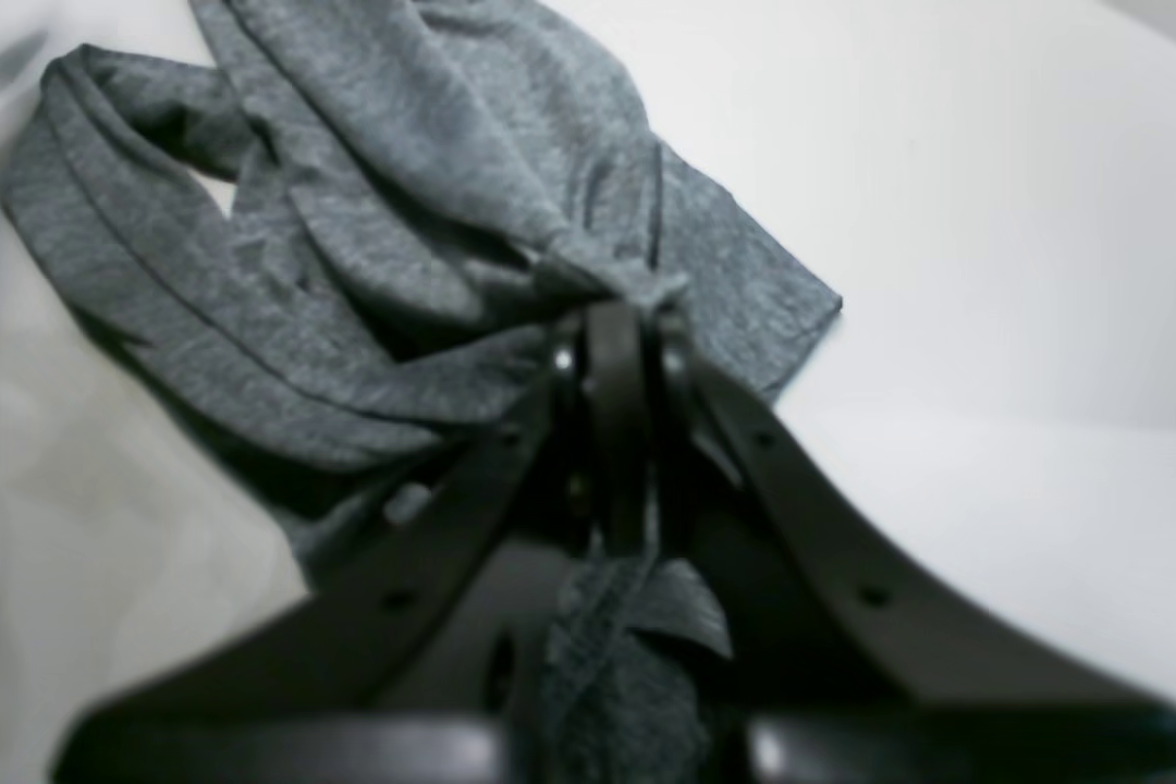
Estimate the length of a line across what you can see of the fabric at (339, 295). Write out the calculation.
True size ≈ 20.2 cm
Opposite edges: (191, 431), (605, 53)
Size in the image = √((605 − 191)² + (431 − 53)²) = 561 px
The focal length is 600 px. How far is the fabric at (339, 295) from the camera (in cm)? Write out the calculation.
Depth = focal length × true size ÷ size in the image = 600 × 20.2 ÷ 561 = 21.6 cm
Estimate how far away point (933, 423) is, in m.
0.238
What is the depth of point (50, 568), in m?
0.175
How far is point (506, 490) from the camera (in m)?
0.075
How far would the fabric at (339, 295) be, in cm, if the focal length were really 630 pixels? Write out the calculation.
Depth = focal length × true size ÷ size in the image = 630 × 20.2 ÷ 561 = 22.7 cm
